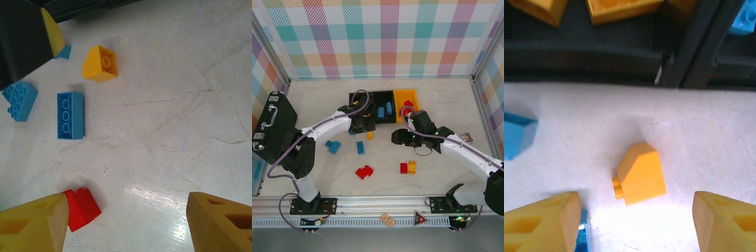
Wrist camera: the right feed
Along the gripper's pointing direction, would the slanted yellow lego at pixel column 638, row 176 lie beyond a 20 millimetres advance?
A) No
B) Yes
B
